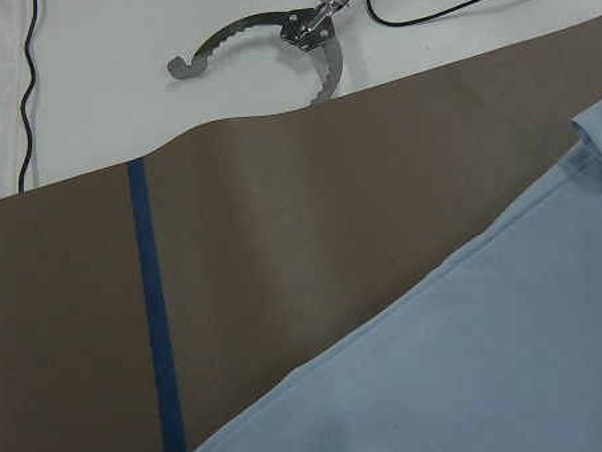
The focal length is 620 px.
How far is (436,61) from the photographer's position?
1.695 ft

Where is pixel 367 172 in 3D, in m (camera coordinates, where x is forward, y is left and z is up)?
(0.340, -0.037, 0.030)

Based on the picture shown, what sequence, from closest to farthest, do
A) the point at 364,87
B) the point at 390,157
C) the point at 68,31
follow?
the point at 390,157 < the point at 364,87 < the point at 68,31

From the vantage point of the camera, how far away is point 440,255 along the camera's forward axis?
0.308 m

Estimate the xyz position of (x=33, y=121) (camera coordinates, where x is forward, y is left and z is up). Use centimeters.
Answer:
(55.2, 23.1, 9.1)

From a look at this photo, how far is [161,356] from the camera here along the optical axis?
305 mm

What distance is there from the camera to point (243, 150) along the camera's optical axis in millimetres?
360

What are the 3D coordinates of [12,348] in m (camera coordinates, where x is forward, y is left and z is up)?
(0.321, 0.143, -0.061)

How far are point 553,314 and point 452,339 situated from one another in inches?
1.92

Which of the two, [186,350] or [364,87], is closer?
[186,350]

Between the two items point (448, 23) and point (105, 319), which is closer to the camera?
point (105, 319)

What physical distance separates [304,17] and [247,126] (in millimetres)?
207

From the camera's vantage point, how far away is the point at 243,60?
551 millimetres

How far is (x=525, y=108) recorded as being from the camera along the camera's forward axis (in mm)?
345

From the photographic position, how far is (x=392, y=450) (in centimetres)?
26.5

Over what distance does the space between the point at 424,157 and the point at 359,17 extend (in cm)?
26.8

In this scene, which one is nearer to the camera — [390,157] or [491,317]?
[491,317]

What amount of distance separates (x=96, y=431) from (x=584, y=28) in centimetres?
35.2

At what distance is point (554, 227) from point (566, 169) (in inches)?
1.41

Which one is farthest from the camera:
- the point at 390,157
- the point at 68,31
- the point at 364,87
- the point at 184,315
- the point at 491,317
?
the point at 68,31

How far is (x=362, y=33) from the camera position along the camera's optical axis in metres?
0.548

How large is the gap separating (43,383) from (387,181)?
19.9 cm

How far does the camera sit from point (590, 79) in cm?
34.8
